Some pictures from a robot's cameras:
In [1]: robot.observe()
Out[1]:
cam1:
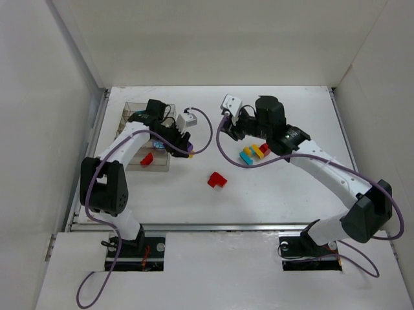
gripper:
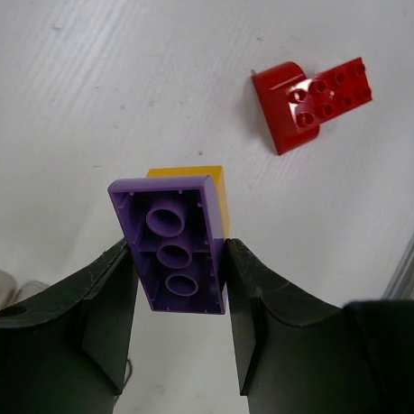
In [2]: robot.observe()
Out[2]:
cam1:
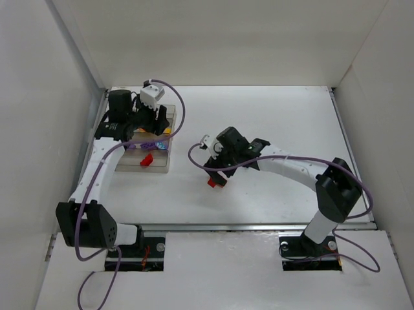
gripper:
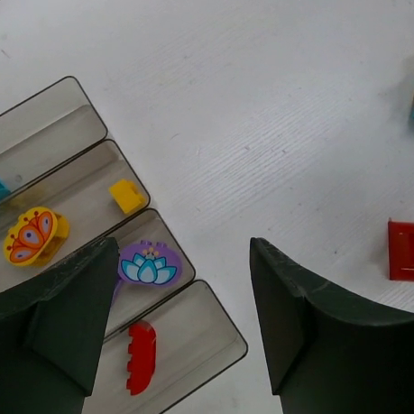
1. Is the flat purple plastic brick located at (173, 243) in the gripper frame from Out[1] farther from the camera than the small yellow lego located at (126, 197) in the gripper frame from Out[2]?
No
